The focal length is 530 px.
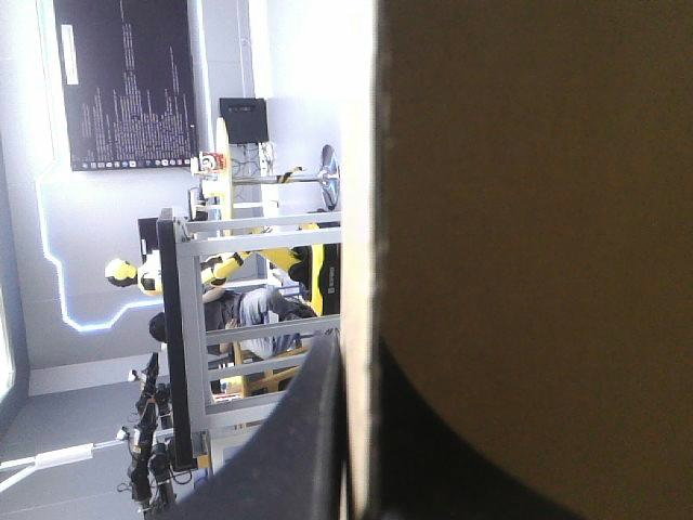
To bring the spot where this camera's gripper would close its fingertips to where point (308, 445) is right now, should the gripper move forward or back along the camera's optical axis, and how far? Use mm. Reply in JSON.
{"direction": "back", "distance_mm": 45}

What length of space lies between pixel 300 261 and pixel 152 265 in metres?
0.939

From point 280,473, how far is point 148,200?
19.384ft

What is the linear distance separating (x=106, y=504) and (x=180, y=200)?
9.930ft

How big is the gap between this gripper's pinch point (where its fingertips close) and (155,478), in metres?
2.051

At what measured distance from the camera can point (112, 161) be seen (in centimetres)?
544.5

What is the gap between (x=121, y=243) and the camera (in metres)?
5.591

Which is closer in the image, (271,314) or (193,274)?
(193,274)

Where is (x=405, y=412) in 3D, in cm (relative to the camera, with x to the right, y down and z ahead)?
(1.0, 2.8, 8.3)

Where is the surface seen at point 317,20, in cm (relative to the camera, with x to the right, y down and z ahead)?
(-18.4, -158.5, 399.6)

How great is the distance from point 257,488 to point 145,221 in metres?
5.783

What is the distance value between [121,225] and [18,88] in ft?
5.148

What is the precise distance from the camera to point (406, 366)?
0.100 metres

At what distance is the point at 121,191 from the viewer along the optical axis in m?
5.514

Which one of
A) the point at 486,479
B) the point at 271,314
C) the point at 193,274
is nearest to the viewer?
the point at 486,479

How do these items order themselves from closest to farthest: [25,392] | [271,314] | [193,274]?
1. [193,274]
2. [271,314]
3. [25,392]

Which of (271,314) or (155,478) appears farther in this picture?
(271,314)

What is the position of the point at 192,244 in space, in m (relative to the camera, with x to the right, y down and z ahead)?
(-0.469, 0.034, 1.673)

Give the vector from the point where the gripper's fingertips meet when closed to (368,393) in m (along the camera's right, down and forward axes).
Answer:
(0.003, -0.005, -0.031)

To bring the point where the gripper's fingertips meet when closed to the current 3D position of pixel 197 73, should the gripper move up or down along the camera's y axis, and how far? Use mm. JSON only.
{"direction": "up", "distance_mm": 1696}

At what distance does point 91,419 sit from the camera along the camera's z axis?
4.805m

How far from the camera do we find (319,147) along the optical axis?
4151 mm

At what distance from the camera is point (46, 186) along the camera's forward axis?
5271 millimetres

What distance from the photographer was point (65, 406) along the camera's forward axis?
5.063 metres

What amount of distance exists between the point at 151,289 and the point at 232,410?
1791 mm

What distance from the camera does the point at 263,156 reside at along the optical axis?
18.654ft

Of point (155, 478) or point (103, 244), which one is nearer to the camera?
point (155, 478)
